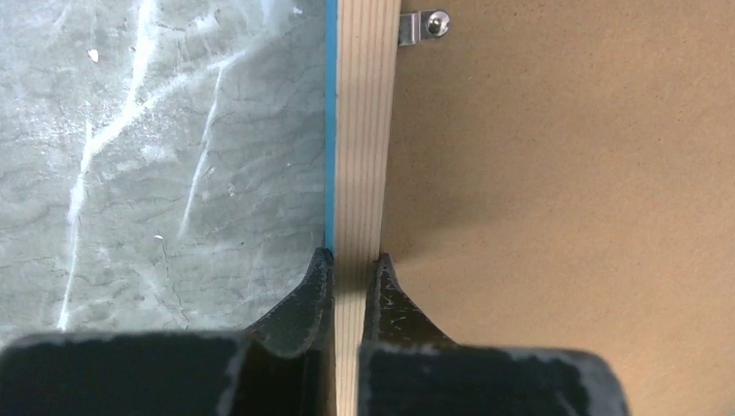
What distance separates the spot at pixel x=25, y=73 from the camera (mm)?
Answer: Estimated at 106 millimetres.
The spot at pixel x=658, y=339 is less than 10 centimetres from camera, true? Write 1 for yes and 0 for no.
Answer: 0
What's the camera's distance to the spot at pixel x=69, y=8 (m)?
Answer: Roughly 0.100 metres.
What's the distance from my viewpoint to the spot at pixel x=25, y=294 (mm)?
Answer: Somewhere near 140 millimetres.
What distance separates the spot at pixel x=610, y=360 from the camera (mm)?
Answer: It's 236 millimetres away.
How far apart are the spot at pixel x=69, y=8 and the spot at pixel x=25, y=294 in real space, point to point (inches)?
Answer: I get 3.8 inches.
